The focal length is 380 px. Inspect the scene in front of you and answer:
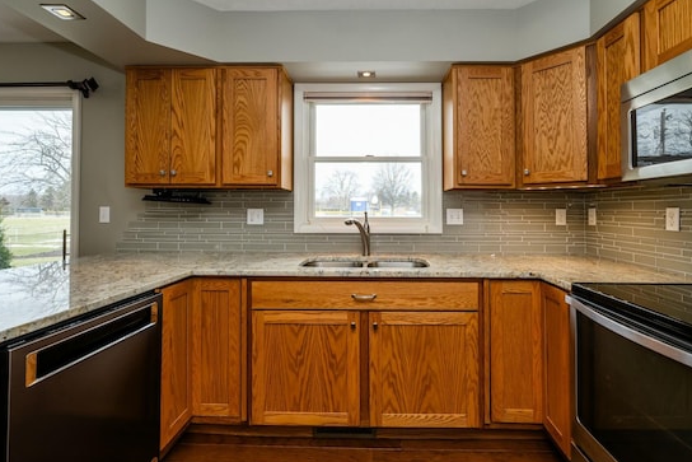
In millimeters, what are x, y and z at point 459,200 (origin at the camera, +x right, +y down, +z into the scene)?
(779, -211, 2596)

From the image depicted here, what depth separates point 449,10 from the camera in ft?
7.21

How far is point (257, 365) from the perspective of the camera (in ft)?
6.41

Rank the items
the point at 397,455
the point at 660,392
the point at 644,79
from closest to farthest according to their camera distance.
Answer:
the point at 660,392 → the point at 644,79 → the point at 397,455

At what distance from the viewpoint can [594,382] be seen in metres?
1.41

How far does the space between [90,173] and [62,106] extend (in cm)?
52

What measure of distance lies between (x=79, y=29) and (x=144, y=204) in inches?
44.1

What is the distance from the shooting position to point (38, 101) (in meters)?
2.64

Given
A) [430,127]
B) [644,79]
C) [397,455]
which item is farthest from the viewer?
[430,127]

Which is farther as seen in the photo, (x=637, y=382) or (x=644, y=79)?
(x=644, y=79)

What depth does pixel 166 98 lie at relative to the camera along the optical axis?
90.5 inches

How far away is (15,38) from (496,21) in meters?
3.12

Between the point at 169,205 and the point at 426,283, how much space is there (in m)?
1.84

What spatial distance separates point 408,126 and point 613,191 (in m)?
1.33

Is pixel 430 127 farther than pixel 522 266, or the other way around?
pixel 430 127

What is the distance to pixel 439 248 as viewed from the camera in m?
2.61

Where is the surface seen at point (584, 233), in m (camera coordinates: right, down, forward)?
(1.59, 0.01, 2.53)

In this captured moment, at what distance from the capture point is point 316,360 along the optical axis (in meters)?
1.94

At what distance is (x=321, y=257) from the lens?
95.9 inches

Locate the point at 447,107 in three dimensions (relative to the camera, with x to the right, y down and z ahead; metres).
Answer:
(0.66, -0.81, 2.46)

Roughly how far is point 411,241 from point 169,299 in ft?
5.05

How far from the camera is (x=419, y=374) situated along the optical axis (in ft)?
6.31

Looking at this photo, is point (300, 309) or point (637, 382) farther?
point (300, 309)
